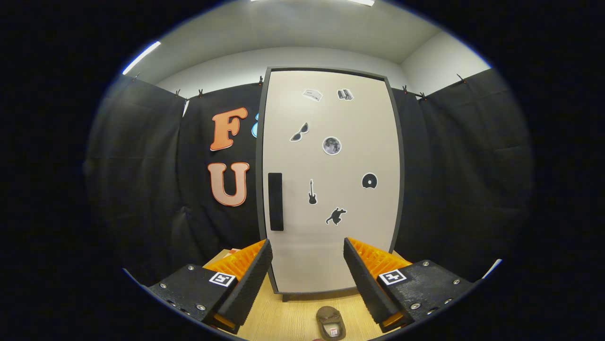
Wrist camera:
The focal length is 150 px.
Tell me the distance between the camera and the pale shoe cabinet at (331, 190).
About 33.9 centimetres
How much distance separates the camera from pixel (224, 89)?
About 81.4 centimetres
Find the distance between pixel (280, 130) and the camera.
About 33.4 centimetres
